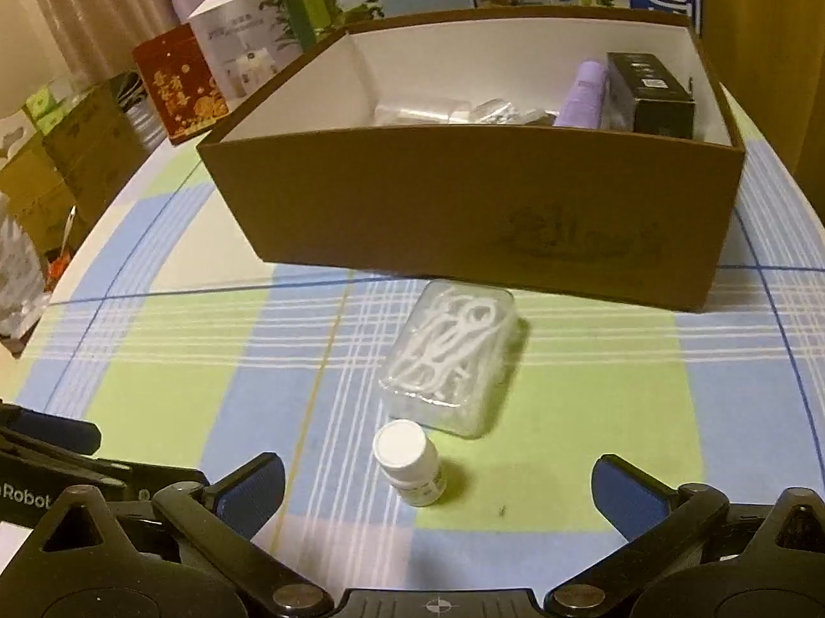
Q: For an arm entering from the left edge of the camera's view, which of the purple tube at [583, 106] or the small white-capped bottle at [405, 453] is first in line?
A: The small white-capped bottle.
Q: Which of the small white-capped bottle at [405, 453] or the purple tube at [583, 106] would a ball rolled straight from the camera at constant speed hit first, if aimed at each in turn?
A: The small white-capped bottle.
Q: Suppose the image is mirrored across its horizontal midline. Is the brown cardboard box at [625, 216] then right or left of centre?
A: Right.
Q: The arm sets a ruler down so it separates the purple tube at [583, 106] from the small white-capped bottle at [405, 453]. Which side of the ruler is the purple tube at [583, 106] on in the image, right or left?
A: Right.
Q: Rotating the picture 90 degrees counterclockwise, which would sit farther left, the small white-capped bottle at [405, 453] or the purple tube at [583, 106]?
A: The purple tube.
Q: Does the small white-capped bottle at [405, 453] miss out on being the more distant of it and the purple tube at [583, 106] from the lens?
A: Yes.
